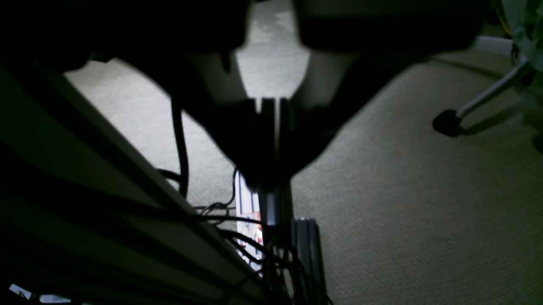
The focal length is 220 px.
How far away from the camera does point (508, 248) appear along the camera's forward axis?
47.2 cm
